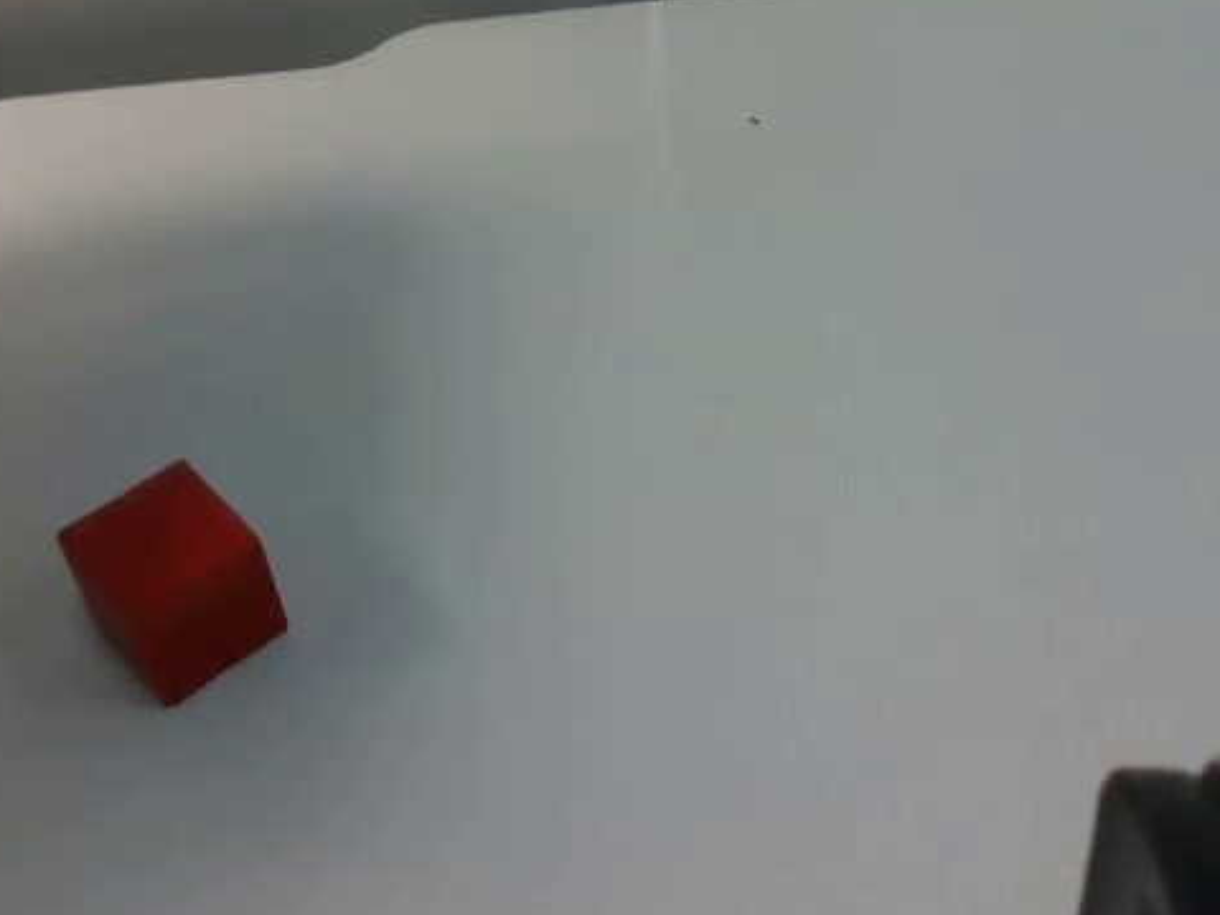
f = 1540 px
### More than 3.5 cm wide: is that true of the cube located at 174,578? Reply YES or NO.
YES

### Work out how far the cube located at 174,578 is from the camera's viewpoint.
49.8 cm

